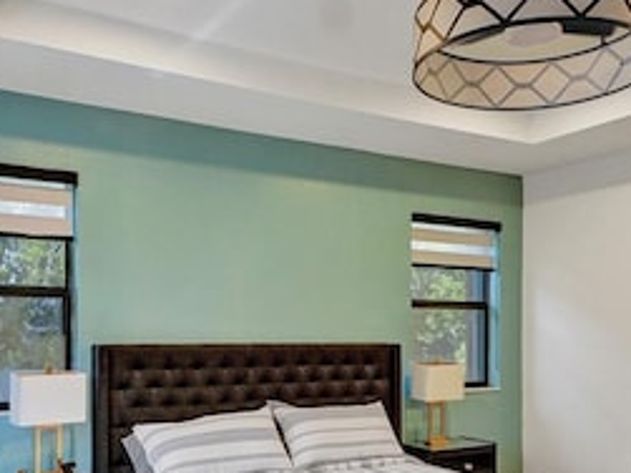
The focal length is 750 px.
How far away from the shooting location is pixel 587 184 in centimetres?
552

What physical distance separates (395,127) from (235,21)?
1389mm

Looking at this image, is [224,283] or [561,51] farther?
[224,283]

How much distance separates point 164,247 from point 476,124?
6.99 ft

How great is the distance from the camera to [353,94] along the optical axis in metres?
4.46

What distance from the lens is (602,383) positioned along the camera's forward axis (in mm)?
5229

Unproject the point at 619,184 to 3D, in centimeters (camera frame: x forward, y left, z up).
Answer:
(526, -211, 34)

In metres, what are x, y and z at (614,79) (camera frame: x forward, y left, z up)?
(3.16, -1.22, 0.63)

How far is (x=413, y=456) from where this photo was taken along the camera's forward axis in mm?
4738

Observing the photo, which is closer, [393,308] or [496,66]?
[496,66]

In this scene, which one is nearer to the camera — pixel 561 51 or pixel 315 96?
pixel 561 51

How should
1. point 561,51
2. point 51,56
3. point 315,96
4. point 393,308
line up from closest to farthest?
point 561,51, point 51,56, point 315,96, point 393,308

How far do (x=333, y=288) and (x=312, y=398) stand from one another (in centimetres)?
76

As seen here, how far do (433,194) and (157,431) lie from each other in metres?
2.72

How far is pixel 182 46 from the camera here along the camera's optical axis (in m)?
3.92

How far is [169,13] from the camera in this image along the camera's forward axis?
3.65 metres

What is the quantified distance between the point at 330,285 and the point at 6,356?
206 centimetres

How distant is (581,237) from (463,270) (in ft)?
2.92

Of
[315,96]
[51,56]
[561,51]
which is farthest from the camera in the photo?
[315,96]

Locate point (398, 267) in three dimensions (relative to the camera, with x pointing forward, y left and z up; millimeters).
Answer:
(5338, -589, -239)

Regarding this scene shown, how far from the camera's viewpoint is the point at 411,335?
5377mm

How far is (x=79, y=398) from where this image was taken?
369cm

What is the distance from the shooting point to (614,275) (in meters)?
5.22
